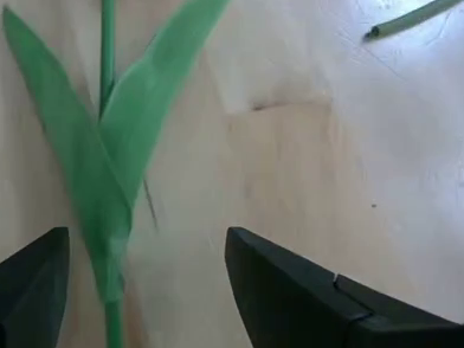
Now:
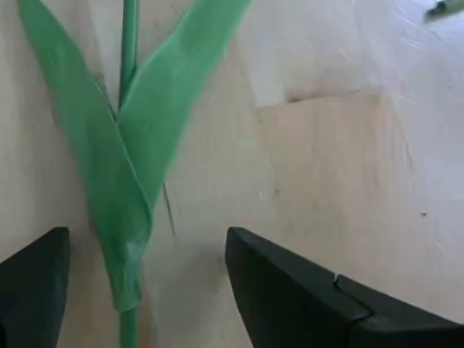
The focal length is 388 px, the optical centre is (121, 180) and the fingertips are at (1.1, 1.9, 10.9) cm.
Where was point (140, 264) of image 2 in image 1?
[123, 259]
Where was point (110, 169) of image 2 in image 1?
[93, 173]
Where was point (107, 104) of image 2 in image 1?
[90, 113]
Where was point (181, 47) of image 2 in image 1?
[154, 65]
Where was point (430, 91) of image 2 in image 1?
[372, 102]
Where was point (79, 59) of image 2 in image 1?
[63, 75]
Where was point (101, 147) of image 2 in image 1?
[84, 153]
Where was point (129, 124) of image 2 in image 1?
[111, 130]
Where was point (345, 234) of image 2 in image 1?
[310, 228]
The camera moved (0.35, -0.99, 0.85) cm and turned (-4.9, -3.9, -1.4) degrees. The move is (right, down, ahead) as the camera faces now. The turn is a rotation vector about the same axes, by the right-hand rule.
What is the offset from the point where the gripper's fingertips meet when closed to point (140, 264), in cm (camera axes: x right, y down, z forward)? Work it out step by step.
In image 1: (123, 259)
Lens distortion: small
Without the rotation = (123, 259) rotated by (4.9, 3.9, 1.4) degrees = (148, 225)
Parallax in y = 225 - 264 = -39 px
Pixels from centre = 225 - 180 = 45 px
Depth = (focal length * move down - pixels from centre * move ahead) / parallax = (388 * (-0.99) - 45 * 0.85) / (-39) = (-384.12 - 38.25) / (-39) = -422.37 / (-39) = 10.8 cm
Right of the camera = (x - centre x) * depth / focal length = (140 - 121) * 10.8 / 388 = 0.5 cm
Down from the camera = (y - centre y) * depth / focal length = (264 - 180) * 10.8 / 388 = 2.3 cm
From the fingertips = (right, down, depth) - fingertips = (0.5, 2.3, 10.8) - (1.1, 1.9, 10.9) = (-0.6, 0.4, -0.1) cm
Between the fingers? yes
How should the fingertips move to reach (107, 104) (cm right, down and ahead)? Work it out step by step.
In image 1: (90, 113)
Lens distortion: small
Without the rotation = (90, 113) rotated by (4.9, 3.9, 1.4) degrees = (118, 78)
Parallax in y = 78 - 104 = -26 px
Pixels from centre = 78 - 180 = -102 px
Depth = (focal length * move down - pixels from centre * move ahead) / parallax = (388 * (-0.99) - (-102) * 0.85) / (-26) = (-384.12 - (-86.7)) / (-26) = -297.42 / (-26) = 11.4 cm
Right of the camera = (x - centre x) * depth / focal length = (107 - 121) * 11.4 / 388 = -0.4 cm
Down from the camera = (y - centre y) * depth / focal length = (104 - 180) * 11.4 / 388 = -2.2 cm
From the fingertips = (right, down, depth) - fingertips = (-0.4, -2.2, 11.4) - (1.1, 1.9, 10.9) = (-1.5, -4.1, 0.5) cm
Between the fingers? no
